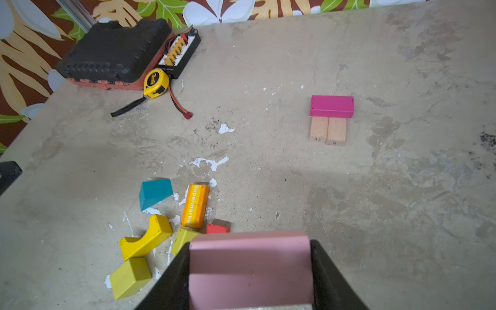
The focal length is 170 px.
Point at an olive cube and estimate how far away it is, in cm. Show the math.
Position in the image: (130, 278)
Endpoints: (124, 262), (135, 293)
Size in pixels = √((135 - 124)² + (293 - 262)²) = 33 px
Physical size ≈ 4.0 cm
Depth = focal length · physical size / size in pixels = 170 · 4.0 / 33 = 20.6 cm
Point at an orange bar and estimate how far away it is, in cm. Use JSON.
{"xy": [194, 205], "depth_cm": 25.6}
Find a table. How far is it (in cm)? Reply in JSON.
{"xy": [402, 188], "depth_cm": 22.5}
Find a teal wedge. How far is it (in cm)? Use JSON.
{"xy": [155, 193], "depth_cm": 27.4}
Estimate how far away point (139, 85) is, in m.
0.41
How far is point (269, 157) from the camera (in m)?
0.28
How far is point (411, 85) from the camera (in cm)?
28.5
